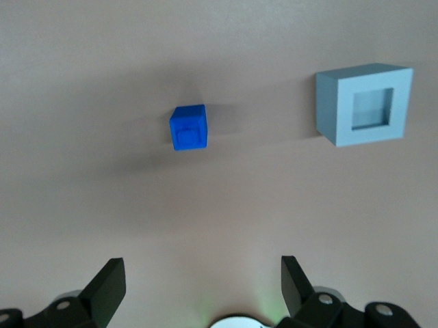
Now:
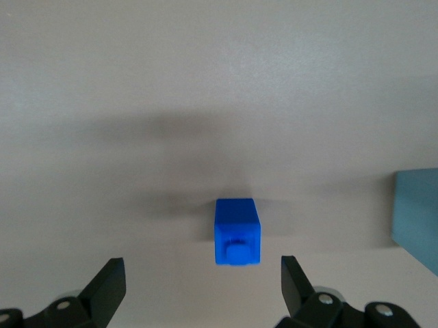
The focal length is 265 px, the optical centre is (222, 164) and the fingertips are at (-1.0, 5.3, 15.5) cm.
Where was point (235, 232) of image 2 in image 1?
[185, 123]
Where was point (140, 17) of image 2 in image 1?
out of view
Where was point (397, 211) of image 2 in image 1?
[318, 106]
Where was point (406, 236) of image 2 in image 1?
[326, 125]
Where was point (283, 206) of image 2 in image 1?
[228, 109]
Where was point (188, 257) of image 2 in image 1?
[160, 156]
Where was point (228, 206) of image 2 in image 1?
[183, 109]
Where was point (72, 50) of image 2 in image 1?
out of view
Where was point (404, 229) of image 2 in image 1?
[324, 120]
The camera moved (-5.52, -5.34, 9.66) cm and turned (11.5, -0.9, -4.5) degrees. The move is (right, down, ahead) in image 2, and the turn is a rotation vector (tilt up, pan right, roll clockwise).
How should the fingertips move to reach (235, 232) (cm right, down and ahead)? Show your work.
Match in image 1: (185, 123)
Lens distortion: small
With the camera's turn undone = (185, 123) rotated by (-11.5, 0.9, 4.5) degrees = (191, 174)
Parallax in y = 174 - 232 = -58 px
Pixels from centre = 174 - 164 = 10 px
Depth = (focal length * move down - pixels from centre * move ahead) / parallax = (265 * (-5.34) - 10 * 9.66) / (-58) = (-1415.1 - 96.6) / (-58) = -1511.7 / (-58) = 26.1 cm
Right of the camera = (x - centre x) * depth / focal length = (235 - 222) * 26.1 / 265 = 1.3 cm
Down from the camera = (y - centre y) * depth / focal length = (232 - 164) * 26.1 / 265 = 6.7 cm
From the fingertips = (right, down, depth) - fingertips = (1.3, 6.7, 26.1) - (-1.0, 5.3, 15.5) = (2.3, 1.4, 10.6) cm
Would the fingertips close on that exact spot? no
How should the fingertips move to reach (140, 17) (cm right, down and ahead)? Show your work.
Match in image 1: out of view, so can't triangulate
Depth by eye ~ 27.5 cm
Right of the camera ~ -8.6 cm
Down from the camera ~ -15.5 cm
From the fingertips = (right, down, depth) - fingertips = (-8.6, -15.5, 27.5) - (-1.0, 5.3, 15.5) = (-7.6, -20.8, 12.0) cm
Would the fingertips close on that exact spot? no
